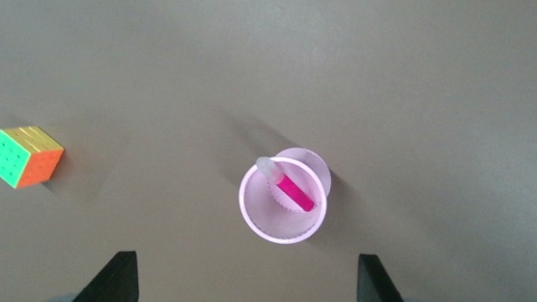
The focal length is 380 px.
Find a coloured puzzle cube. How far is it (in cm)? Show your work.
Pixel: (24, 154)
Edge pixels: (9, 184), (38, 127)
Size in the image = sqrt((38 - 9)^2 + (184 - 127)^2) = 64 px
Real size: about 9.1 cm
Depth = focal length * real size / size in the image = 380 * 9.1 / 64 = 54.0 cm
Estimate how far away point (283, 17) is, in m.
0.45
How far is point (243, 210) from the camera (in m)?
0.39
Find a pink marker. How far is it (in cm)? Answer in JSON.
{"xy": [271, 171], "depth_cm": 36.9}
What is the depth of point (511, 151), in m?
0.41
